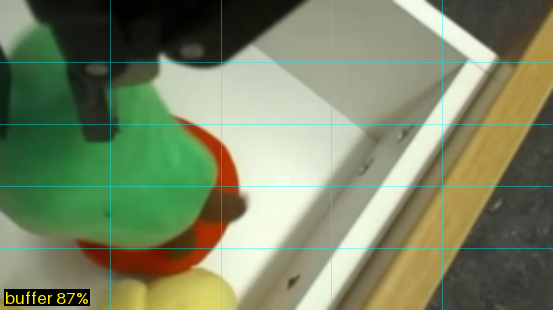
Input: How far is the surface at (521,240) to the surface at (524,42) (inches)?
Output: It comes to 43.7 inches.
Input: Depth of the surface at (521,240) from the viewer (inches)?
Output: Roughly 53.3 inches.
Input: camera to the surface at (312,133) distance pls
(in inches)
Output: 16.3 inches.
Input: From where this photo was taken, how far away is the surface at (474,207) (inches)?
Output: About 10.4 inches from the camera.
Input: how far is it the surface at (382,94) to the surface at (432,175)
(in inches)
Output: Somewhere around 4.7 inches.
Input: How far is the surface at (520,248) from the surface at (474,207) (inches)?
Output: Around 45.6 inches, point to point.
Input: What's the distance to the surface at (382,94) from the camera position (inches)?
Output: It's about 15.6 inches away.
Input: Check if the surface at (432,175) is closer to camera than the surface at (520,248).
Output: Yep.
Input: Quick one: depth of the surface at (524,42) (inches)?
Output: Roughly 12.7 inches.
